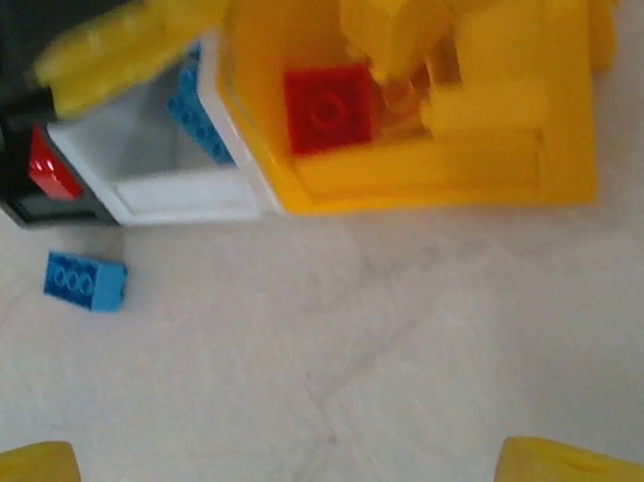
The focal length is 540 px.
(1) Suppose the red lego at (x=328, y=99) and the blue brick at (x=84, y=282) traded spots. Would the red lego at (x=328, y=99) then be farther from the camera than the blue brick at (x=84, y=282)?
A. yes B. no
Solution: A. yes
(2) Sweeping the blue brick at (x=84, y=282) farther from the red lego at (x=328, y=99): fingers go on which side of the blue brick at (x=84, y=282), left or right, in the camera view?
A. right B. left
Solution: A. right
(3) If someone pokes the left side of the red lego at (x=328, y=99) from the camera's perspective, does it slide closer or farther with respect to the blue brick at (x=84, y=282)?
A. closer B. farther
Solution: B. farther
(4) If the blue brick at (x=84, y=282) were put where the red lego at (x=328, y=99) is and the red lego at (x=328, y=99) where the blue brick at (x=84, y=282) is, would the red lego at (x=328, y=99) be moving toward the camera?
A. no B. yes
Solution: A. no
